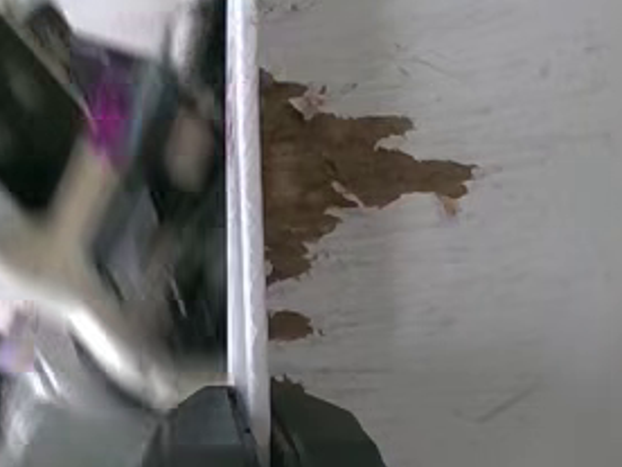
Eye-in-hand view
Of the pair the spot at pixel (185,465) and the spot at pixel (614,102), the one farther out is the spot at pixel (614,102).
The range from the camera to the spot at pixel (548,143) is 13.5 centimetres.
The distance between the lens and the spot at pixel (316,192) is 12.3 centimetres.
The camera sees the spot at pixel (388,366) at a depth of 11.6 centimetres.
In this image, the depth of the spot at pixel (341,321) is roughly 11.7 centimetres.
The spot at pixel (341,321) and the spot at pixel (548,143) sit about 4.2 centimetres from each other.
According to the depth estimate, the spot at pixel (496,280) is 12.2 centimetres from the camera.
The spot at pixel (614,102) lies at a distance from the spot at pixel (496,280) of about 3.8 centimetres.
